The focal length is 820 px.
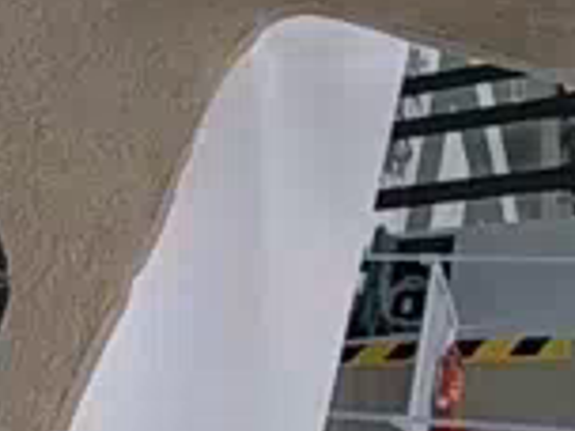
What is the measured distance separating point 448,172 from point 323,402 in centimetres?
459.7

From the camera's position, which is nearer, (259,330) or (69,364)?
(69,364)

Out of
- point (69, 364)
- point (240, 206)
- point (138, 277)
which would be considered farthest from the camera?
point (240, 206)

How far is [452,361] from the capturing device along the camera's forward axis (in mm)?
2141

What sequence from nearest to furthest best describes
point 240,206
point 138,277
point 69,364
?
point 69,364 < point 138,277 < point 240,206

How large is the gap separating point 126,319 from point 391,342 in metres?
2.296

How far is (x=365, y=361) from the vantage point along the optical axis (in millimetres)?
2533

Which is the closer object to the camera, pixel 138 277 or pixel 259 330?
pixel 138 277

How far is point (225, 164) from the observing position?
41.7cm

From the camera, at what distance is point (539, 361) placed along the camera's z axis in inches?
92.37

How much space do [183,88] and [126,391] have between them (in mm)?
132

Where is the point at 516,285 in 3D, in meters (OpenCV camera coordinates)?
(0.694, 0.216, 2.495)

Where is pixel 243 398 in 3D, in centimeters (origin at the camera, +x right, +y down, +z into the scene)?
(-2.2, 9.3, 41.0)

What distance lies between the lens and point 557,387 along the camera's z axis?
2254 millimetres

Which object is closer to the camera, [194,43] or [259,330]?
[194,43]

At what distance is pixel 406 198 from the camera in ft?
7.623

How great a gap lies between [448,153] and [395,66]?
4.359 metres

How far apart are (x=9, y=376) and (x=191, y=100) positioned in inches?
6.09

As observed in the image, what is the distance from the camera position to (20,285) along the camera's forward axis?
267 mm

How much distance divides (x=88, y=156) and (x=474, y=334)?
2332mm

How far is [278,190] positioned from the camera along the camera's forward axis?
478 mm

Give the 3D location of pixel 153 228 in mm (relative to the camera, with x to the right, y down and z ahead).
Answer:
(-55, 6, 338)

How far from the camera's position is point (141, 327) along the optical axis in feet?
1.096
